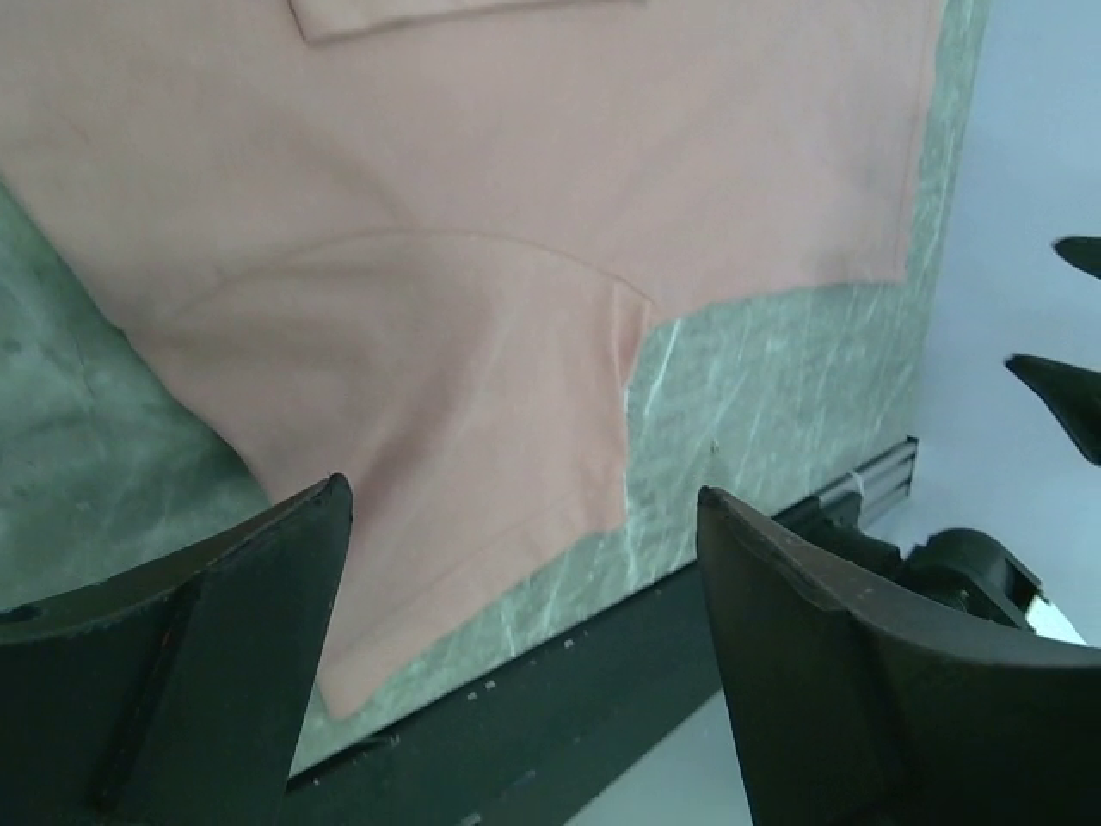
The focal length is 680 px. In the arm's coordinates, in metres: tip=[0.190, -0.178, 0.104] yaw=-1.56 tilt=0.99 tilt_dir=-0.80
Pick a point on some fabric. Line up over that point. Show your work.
Fabric: pixel (396, 250)
Going straight down, the gripper lands at: (310, 419)
Error right in the picture: about 0.034 m
Error up in the picture: about 0.052 m
Picture right, in the arm's axes = (cos(yaw), sin(yaw)) = (cos(-1.56), sin(-1.56)) = (0.011, -1.000)
Picture up, in the arm's axes = (-sin(yaw), cos(yaw)) = (1.000, 0.011)
Move = error right * picture right + error up * picture up = 0.034 * (0.011, -1.000) + 0.052 * (1.000, 0.011) = (0.052, -0.033) m
New position = tip + move = (0.190, -0.178) + (0.052, -0.033) = (0.242, -0.211) m
Length of the move = sqrt(0.052^2 + (-0.033)^2) = 0.062 m
Lined up before the move (within 0.02 m)? 0.062 >= 0.02, so no
